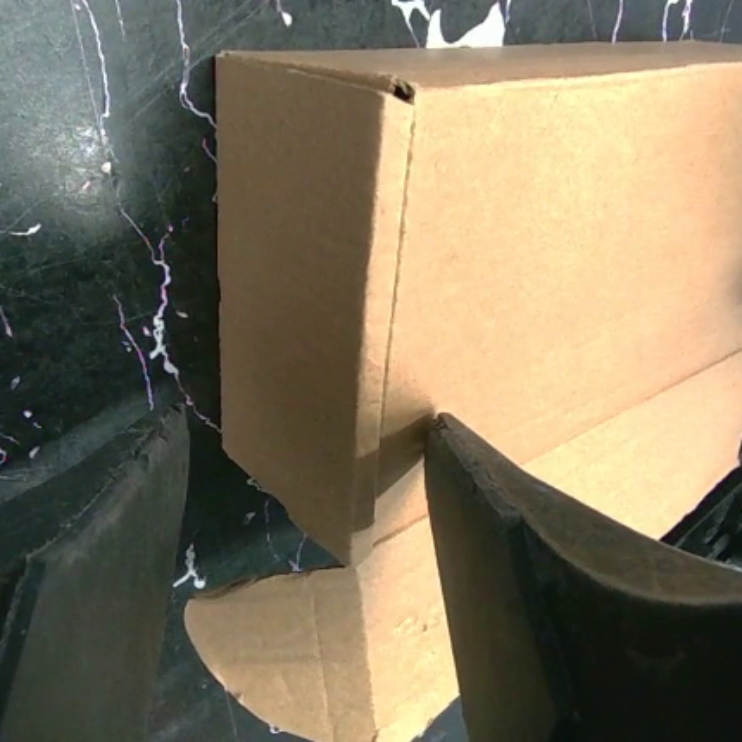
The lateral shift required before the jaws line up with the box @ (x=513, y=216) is 1.5 in right.
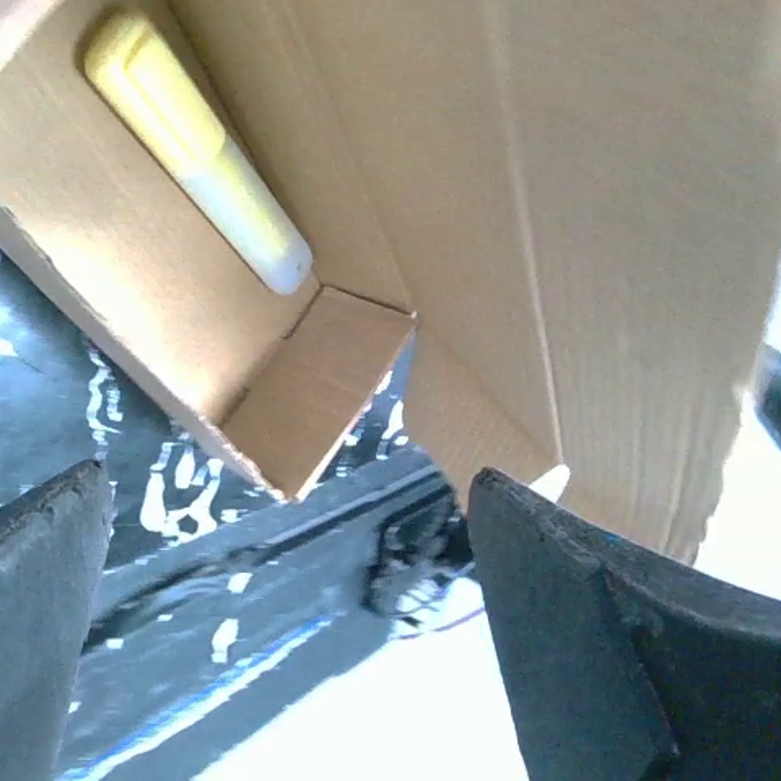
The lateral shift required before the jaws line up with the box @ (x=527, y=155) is 1.7 in right.
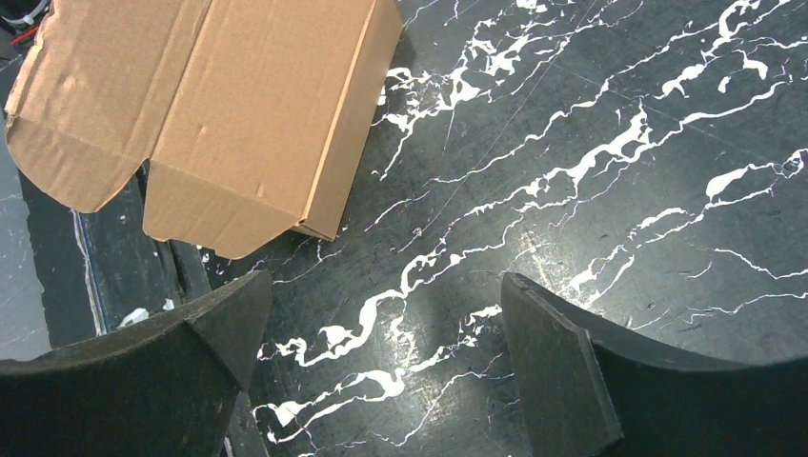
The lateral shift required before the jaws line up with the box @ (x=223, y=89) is 3.3 in left.
